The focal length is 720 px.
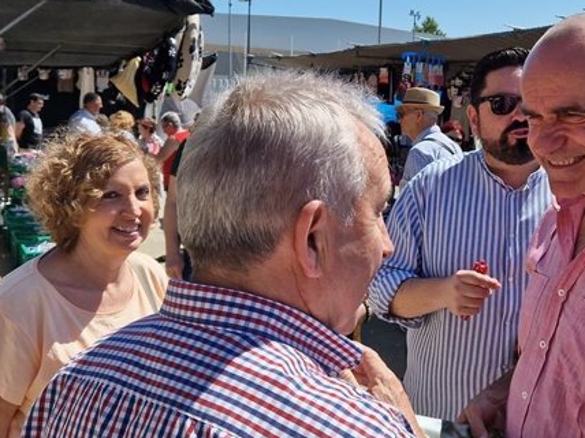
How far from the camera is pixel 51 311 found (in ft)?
7.10

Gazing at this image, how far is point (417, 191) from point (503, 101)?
0.45 metres

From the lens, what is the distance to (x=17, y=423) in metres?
2.08

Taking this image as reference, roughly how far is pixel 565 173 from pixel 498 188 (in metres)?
0.93

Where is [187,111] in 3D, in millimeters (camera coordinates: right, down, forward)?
(-2101, -2190, 14807)

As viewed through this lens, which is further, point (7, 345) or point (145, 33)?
point (145, 33)

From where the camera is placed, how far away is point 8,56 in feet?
28.9

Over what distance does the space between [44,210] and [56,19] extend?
4.26m

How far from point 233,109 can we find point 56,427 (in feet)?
1.74

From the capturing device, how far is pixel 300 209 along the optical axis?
101 cm

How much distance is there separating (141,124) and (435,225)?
9426mm

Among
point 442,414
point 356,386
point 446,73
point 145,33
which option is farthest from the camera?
point 446,73

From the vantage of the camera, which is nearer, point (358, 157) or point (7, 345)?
point (358, 157)

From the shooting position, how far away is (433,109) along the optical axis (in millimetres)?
6427

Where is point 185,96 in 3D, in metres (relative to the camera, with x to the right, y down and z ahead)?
(-1.14, -1.31, 7.80)

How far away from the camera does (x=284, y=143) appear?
3.34 feet

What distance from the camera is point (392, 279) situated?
248cm

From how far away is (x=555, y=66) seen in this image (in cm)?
146

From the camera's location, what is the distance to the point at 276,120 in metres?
1.03

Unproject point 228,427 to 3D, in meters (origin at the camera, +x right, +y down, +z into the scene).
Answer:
(-0.08, 0.25, 0.88)

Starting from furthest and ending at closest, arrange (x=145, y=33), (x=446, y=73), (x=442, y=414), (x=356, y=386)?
(x=446, y=73), (x=145, y=33), (x=442, y=414), (x=356, y=386)

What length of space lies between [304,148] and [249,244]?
16cm

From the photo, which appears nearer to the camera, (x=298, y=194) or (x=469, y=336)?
(x=298, y=194)
